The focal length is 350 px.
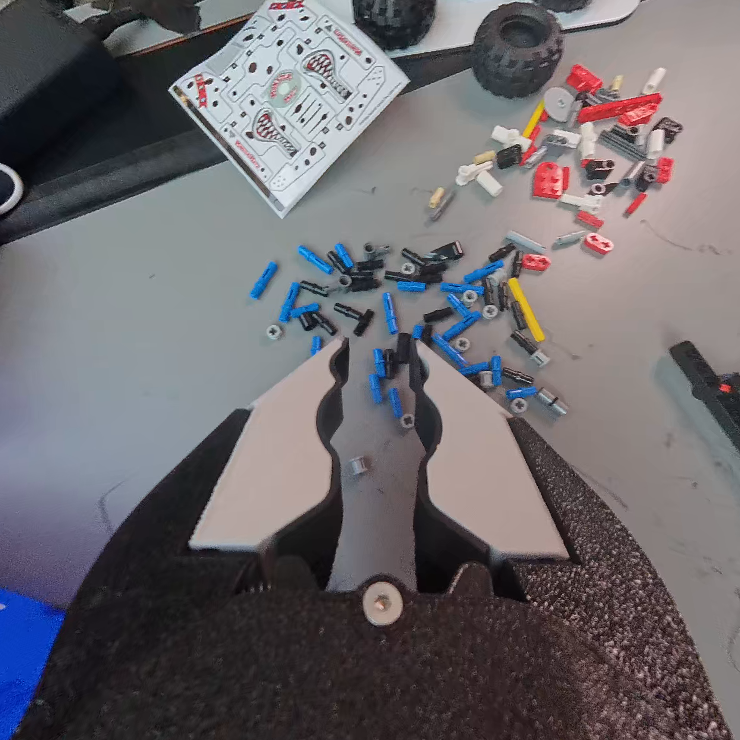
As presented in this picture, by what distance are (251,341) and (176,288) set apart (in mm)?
58

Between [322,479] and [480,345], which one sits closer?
[322,479]

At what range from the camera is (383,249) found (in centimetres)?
20.4

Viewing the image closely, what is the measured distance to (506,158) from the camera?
0.703 ft

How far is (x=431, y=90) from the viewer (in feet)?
0.790

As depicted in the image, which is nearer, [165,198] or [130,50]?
[165,198]

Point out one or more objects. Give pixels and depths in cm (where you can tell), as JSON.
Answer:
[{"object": "grey table", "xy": [144, 368], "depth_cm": 19.6}, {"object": "small grey bush", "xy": [358, 464], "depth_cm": 17.2}, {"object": "black pin", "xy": [403, 346]}, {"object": "sticker sheet", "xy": [288, 99], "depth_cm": 21.9}]

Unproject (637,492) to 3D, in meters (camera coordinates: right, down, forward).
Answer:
(0.133, 0.061, 0.168)

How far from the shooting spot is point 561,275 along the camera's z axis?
20.1cm

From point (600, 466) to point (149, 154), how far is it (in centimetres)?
32.8

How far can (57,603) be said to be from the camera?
166 mm

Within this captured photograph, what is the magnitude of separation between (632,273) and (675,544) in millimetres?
145

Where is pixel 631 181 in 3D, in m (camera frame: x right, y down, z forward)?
(0.157, -0.113, 0.208)

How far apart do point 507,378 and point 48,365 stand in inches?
9.96

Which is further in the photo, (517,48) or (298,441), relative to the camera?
(517,48)

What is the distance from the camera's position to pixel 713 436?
6.82 inches

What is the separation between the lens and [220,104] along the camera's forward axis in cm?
23.0

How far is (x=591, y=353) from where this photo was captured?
18.8cm
